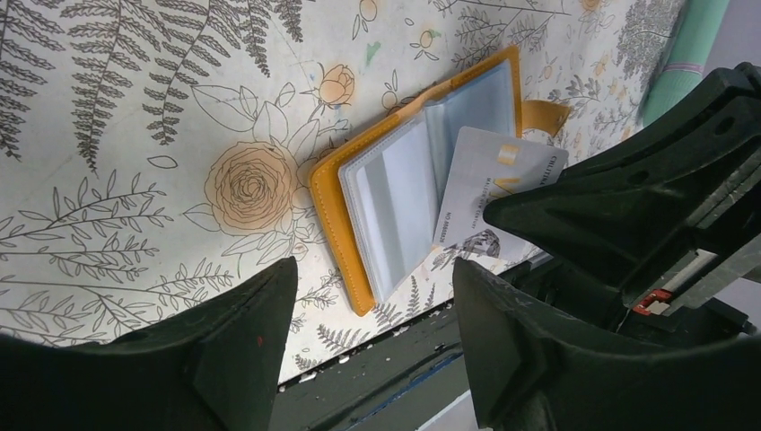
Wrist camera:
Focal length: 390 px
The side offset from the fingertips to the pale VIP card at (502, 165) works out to 6.4 cm to the right.
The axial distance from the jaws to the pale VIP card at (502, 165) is 6.8 cm.
